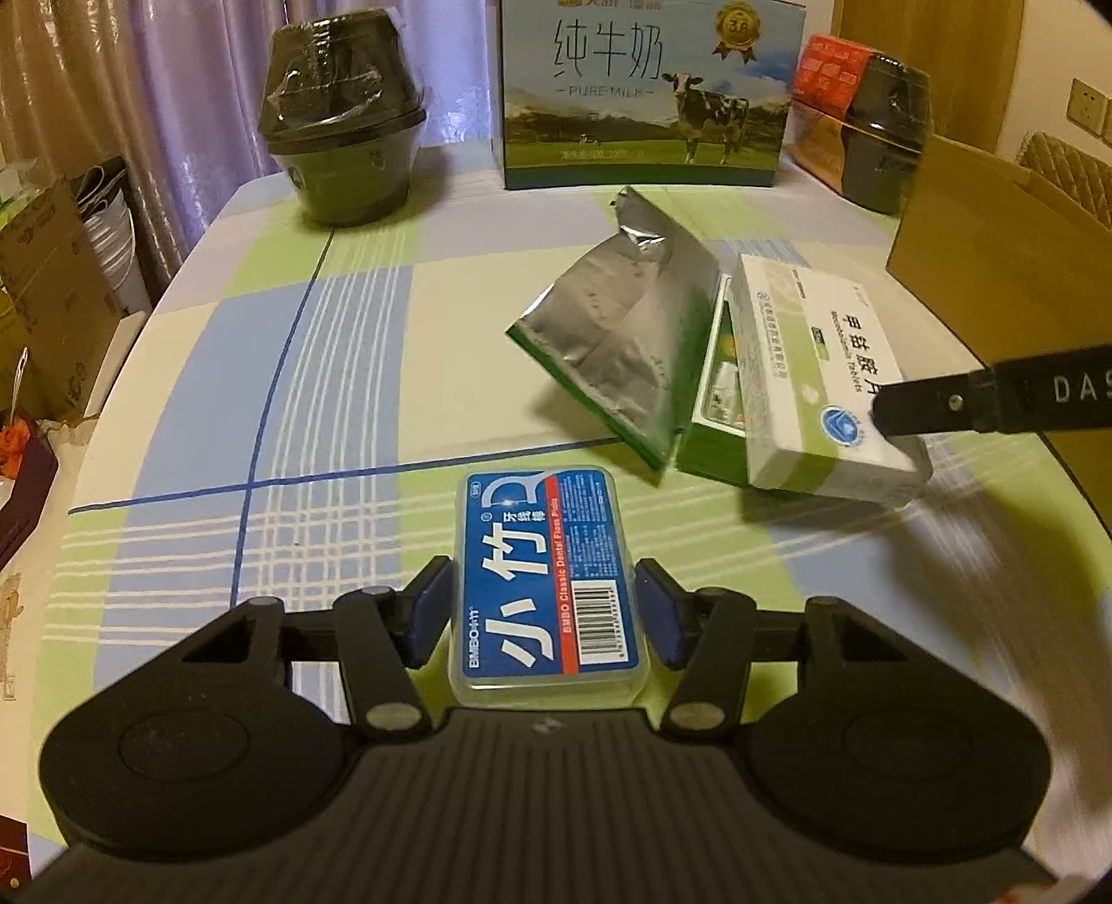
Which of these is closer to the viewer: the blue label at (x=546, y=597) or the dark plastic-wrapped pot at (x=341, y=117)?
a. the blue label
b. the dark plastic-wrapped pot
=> a
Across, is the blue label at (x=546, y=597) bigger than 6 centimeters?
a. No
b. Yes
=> a
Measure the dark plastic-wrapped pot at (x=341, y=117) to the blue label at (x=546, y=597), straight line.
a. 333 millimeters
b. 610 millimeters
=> a
